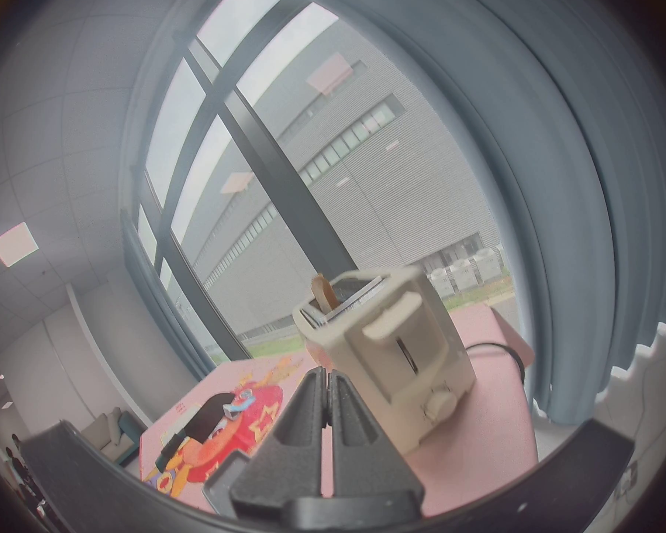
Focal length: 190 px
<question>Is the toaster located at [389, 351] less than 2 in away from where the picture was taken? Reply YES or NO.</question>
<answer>NO</answer>
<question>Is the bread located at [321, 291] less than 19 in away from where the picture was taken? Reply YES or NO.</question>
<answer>YES</answer>
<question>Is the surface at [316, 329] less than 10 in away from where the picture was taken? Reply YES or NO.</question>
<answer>YES</answer>
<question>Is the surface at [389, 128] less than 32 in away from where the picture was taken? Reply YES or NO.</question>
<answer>YES</answer>
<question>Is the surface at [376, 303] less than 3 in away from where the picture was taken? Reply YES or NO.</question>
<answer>NO</answer>
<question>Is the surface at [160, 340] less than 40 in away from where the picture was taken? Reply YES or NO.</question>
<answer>NO</answer>
